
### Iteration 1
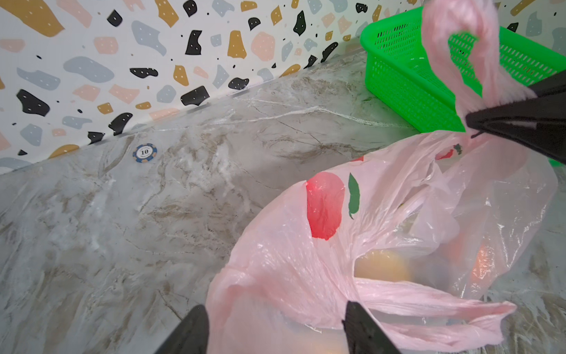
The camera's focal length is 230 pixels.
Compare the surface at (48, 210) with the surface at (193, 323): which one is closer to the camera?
the surface at (193, 323)

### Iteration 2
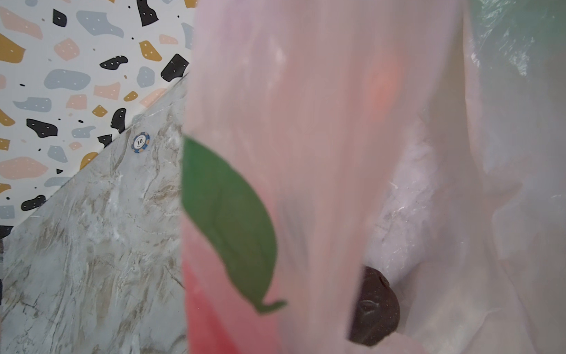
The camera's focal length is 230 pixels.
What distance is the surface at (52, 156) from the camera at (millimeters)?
441 mm
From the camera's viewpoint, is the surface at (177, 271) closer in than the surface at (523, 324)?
no
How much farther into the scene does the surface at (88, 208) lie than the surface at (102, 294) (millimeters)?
76 mm
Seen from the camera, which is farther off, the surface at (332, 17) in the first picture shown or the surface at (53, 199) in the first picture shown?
the surface at (332, 17) in the first picture shown
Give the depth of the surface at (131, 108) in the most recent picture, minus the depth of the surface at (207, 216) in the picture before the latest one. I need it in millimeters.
124 mm

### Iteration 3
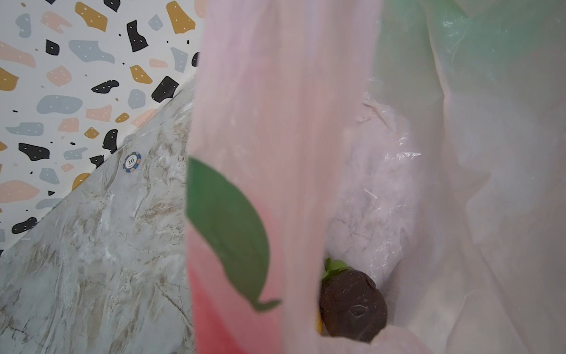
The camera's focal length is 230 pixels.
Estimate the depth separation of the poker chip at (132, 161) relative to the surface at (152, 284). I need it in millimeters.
112 mm
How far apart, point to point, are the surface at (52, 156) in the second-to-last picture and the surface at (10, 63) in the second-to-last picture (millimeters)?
165 mm
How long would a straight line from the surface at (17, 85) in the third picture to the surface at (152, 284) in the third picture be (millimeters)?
356 mm
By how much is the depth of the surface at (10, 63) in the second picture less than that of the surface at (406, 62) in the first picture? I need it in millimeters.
230 mm
